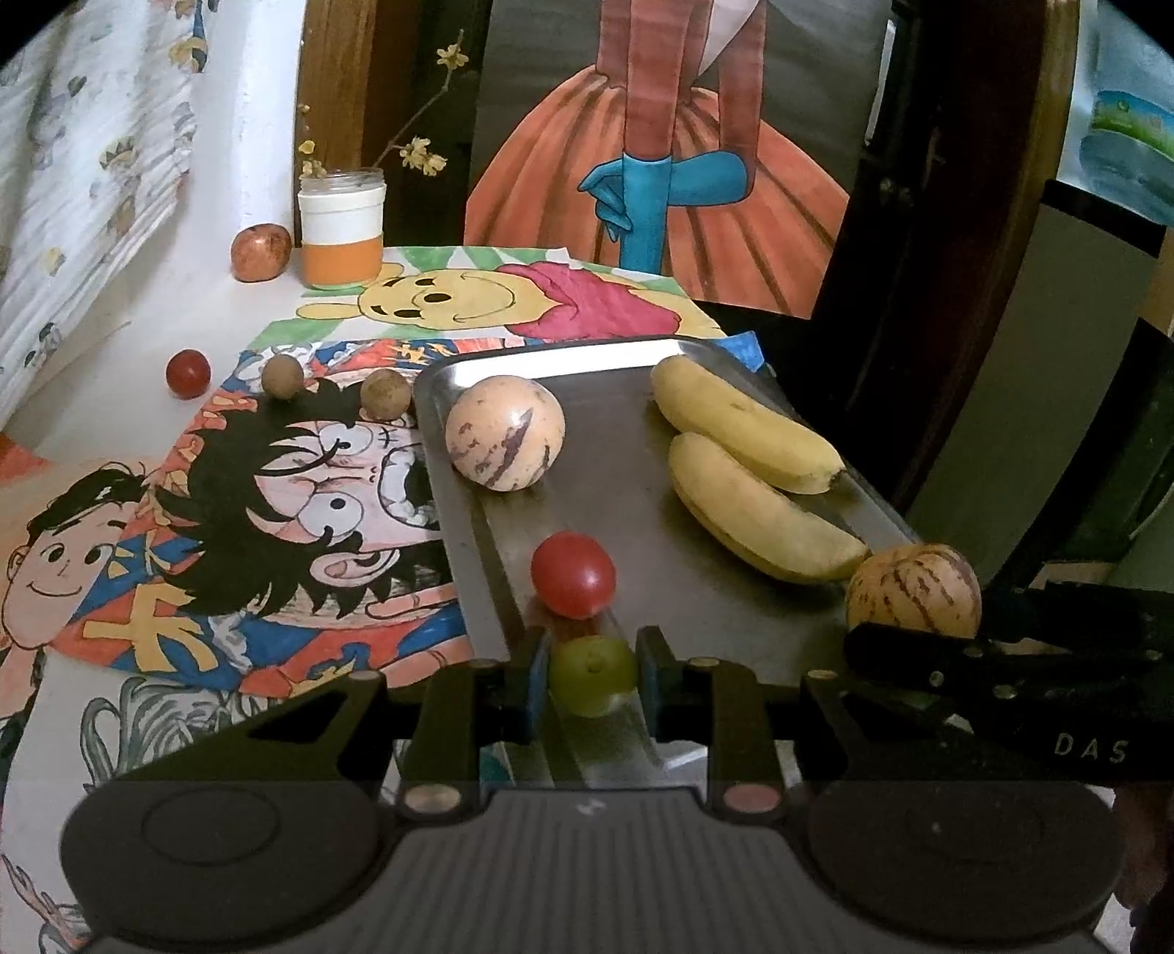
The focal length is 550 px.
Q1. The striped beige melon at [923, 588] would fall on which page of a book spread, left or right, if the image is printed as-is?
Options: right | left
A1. right

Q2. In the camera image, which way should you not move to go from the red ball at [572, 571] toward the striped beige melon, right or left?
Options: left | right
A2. left

